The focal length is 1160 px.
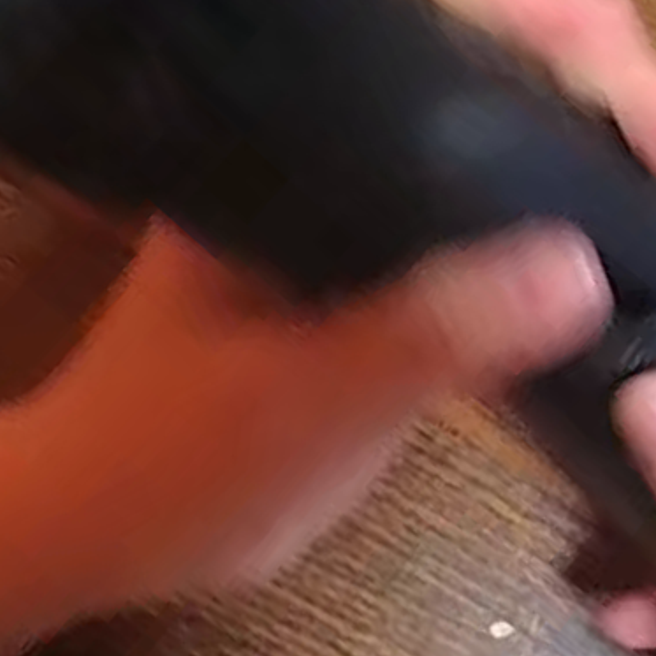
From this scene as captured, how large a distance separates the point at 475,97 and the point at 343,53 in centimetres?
2.0

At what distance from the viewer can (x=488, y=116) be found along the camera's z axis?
0.508 ft

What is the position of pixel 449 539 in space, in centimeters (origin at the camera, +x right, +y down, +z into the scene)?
(2.8, 4.8, 27.4)

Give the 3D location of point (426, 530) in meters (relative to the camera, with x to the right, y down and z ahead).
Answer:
(0.023, 0.046, 0.274)

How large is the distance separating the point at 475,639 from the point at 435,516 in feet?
0.093

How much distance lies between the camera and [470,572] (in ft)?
0.890

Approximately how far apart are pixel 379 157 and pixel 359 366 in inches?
1.24

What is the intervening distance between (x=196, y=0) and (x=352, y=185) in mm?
37

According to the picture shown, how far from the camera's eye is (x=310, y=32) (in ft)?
0.463

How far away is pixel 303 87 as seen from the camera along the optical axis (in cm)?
14.7

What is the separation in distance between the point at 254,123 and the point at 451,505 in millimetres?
148

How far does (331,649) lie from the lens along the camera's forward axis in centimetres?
27.2

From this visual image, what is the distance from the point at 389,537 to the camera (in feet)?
0.902

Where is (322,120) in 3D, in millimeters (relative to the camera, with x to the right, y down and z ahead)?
(-1, -27, 151)

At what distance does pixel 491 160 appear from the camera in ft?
0.524

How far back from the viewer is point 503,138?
0.158m

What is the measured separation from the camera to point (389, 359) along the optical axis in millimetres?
170
